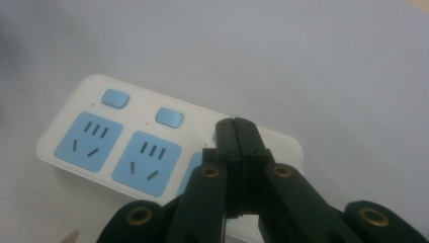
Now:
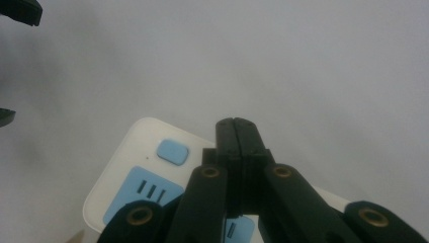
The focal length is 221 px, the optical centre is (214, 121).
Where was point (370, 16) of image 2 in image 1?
out of view
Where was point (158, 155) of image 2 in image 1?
[102, 102]
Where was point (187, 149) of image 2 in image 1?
[128, 95]
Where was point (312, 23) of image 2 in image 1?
out of view
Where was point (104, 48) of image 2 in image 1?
[62, 27]
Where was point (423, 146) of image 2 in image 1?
[336, 92]
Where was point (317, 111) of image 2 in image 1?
[249, 70]
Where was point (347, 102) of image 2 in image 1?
[276, 61]
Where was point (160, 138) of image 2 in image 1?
[104, 88]
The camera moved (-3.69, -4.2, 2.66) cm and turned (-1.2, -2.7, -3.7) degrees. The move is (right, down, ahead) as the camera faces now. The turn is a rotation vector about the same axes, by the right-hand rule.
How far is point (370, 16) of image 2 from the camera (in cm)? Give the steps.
Match in image 1: out of view, so can't triangulate
Estimated depth ≈ 21.7 cm
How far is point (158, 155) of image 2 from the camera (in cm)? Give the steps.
Match in image 1: (102, 102)
Lens distortion: small
With the camera's turn undone = (102, 102) rotated by (1.2, 2.7, 3.7) degrees = (116, 91)
Parallax in y = 91 − 155 = -64 px
Pixels from centre = 91 − 121 = -30 px
Depth = (focal length × move down − pixels from centre × move ahead) ÷ parallax = (221 × (-4.2) − (-30) × 2.66) ÷ (-64) = (-928.2 − (-79.8)) ÷ (-64) = -848.4 ÷ (-64) = 13.3 cm
